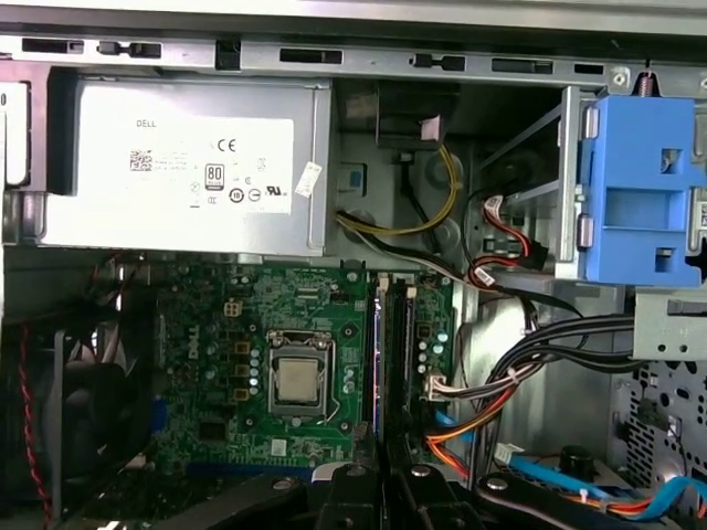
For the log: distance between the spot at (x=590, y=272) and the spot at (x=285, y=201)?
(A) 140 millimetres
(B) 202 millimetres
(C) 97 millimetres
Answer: A
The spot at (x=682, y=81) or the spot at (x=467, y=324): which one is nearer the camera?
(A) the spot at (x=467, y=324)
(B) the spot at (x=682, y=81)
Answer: B
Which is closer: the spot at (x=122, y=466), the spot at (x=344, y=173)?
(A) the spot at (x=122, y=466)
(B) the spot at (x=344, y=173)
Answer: A
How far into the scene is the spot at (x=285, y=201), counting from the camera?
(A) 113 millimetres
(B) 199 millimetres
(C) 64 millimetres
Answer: B
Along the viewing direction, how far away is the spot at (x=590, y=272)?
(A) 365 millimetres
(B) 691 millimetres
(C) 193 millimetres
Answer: C
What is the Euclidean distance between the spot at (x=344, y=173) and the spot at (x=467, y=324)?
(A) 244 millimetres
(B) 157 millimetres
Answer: B
